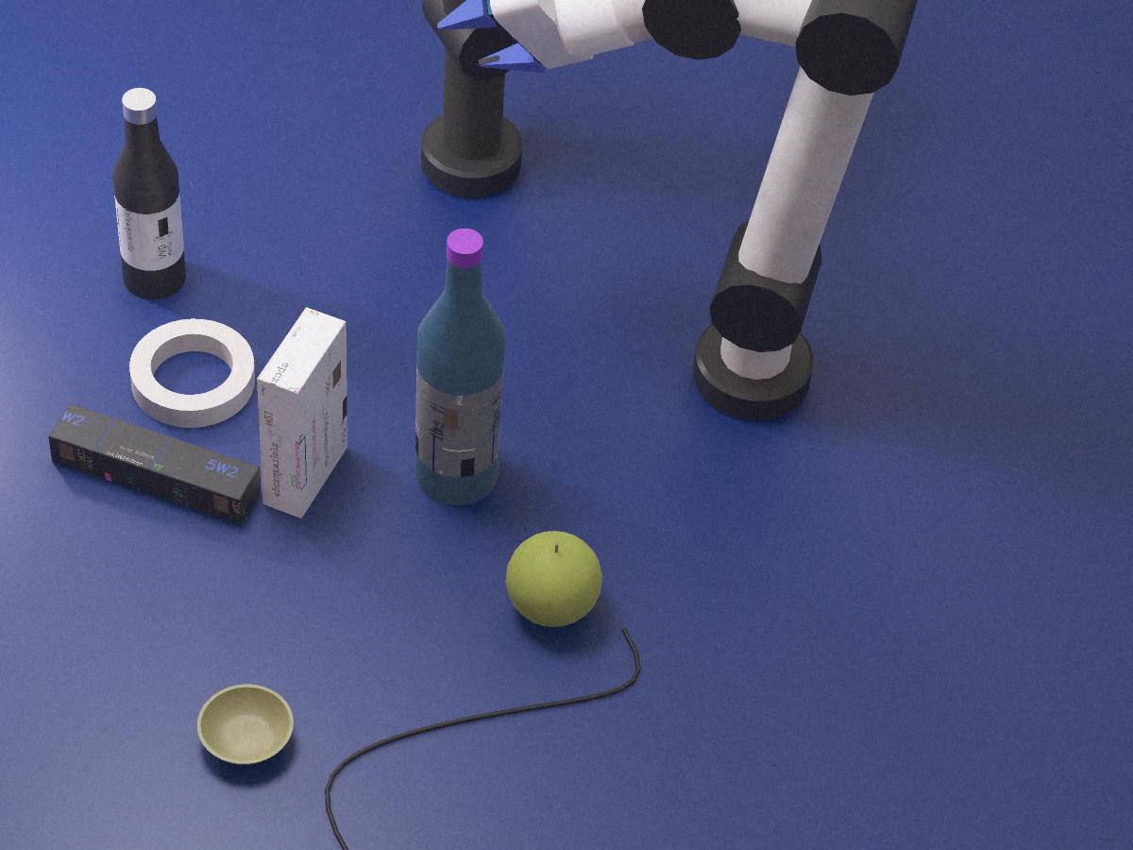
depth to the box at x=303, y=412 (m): 2.32
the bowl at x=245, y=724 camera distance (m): 2.26
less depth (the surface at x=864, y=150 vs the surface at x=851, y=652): surface at x=851, y=652
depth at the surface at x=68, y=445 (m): 2.41
